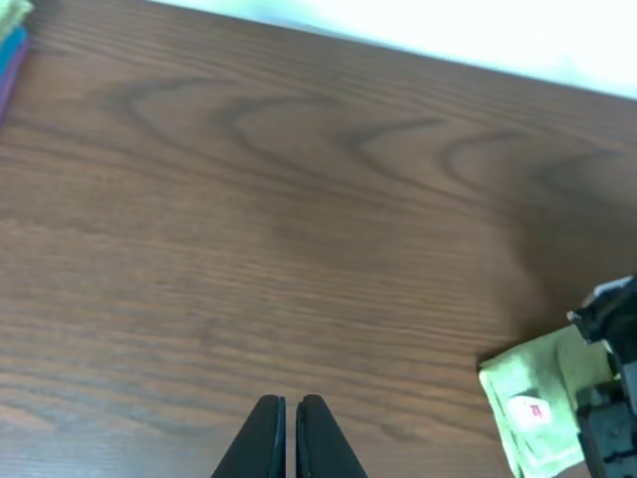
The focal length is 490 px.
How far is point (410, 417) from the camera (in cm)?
39.2
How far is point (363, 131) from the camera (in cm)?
43.8
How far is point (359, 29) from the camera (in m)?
0.460
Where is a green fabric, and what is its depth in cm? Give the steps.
Location: (549, 367)
Opposite edges: (532, 341), (577, 461)
Apparent span = √((577 − 532)² + (461 − 341)²) = 128 px
True span ≈ 10.4 cm
Distance from the camera = focal length × true span / apparent span = 490 × 10.4 / 128 = 39.8 cm
